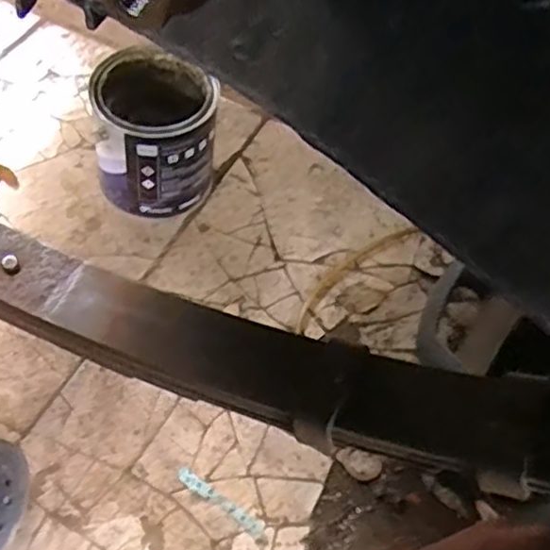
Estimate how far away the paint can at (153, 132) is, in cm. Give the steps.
Endpoints: (153, 46), (153, 218)
Actual size ≈ 21.4 cm
Size in pixels = 218 - 46 = 172 px
Focal length ≈ 680 px
Distance = focal length * actual size / size in pixels = 680 * 21.4 / 172 = 84.6 cm
